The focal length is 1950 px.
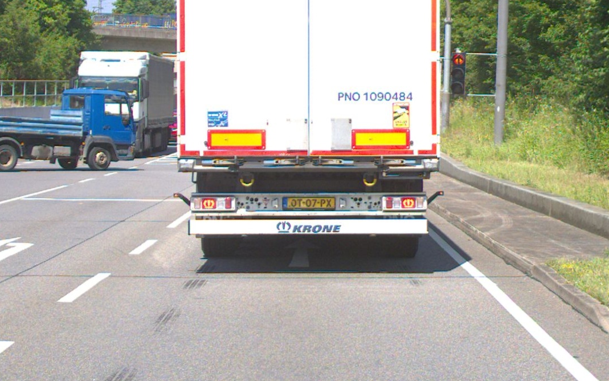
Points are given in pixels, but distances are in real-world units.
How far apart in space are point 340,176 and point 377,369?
1051 cm

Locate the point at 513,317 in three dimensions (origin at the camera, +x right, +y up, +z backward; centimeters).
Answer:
(161, -97, -1500)

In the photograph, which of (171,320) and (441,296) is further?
(441,296)

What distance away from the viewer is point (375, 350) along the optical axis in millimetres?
12893

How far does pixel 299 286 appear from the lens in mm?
17793

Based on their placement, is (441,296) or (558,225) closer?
(441,296)

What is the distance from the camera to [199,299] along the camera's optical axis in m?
16.4

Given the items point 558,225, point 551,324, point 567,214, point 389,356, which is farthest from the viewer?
point 567,214

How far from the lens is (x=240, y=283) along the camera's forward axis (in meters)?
18.5

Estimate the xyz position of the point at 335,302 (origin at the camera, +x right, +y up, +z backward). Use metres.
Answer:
(0.26, -0.92, -16.32)

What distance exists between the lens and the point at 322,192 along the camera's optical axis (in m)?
20.7

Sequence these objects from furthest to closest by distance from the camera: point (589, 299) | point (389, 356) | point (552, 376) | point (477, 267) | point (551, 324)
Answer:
1. point (477, 267)
2. point (589, 299)
3. point (551, 324)
4. point (389, 356)
5. point (552, 376)

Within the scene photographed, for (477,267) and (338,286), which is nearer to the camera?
(338,286)

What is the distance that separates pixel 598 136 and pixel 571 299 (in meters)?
25.1

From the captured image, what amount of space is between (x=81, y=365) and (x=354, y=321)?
330 cm

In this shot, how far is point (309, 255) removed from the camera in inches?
859

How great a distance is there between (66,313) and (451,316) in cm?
297

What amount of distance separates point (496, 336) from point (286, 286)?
4346 millimetres

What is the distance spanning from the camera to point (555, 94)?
55.9 metres

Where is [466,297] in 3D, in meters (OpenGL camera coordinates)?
(1.38, -0.90, -16.63)

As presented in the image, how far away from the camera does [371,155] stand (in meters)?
18.8

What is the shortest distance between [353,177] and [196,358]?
10.1 meters

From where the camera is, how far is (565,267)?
18.5 metres
